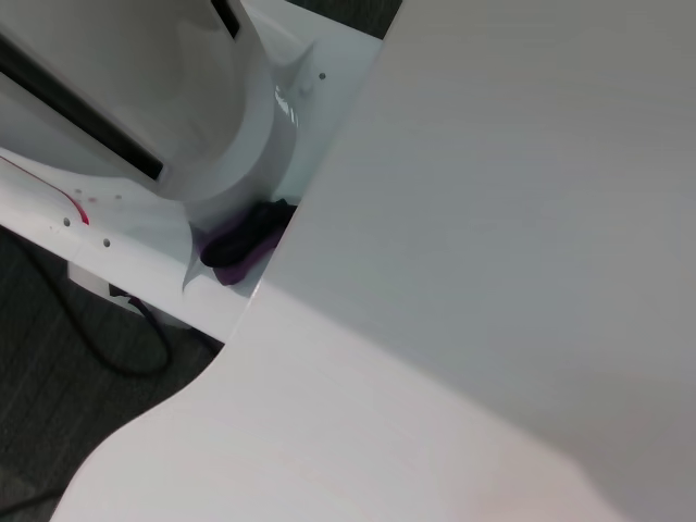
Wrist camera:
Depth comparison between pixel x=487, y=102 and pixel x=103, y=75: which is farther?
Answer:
Pixel x=103, y=75.
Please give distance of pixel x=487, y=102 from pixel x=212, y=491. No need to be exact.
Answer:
148mm.
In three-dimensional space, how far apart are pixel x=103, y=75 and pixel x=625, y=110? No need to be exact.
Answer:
391mm.
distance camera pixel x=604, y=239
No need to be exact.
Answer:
199mm.
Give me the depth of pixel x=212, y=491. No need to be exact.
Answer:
201mm.
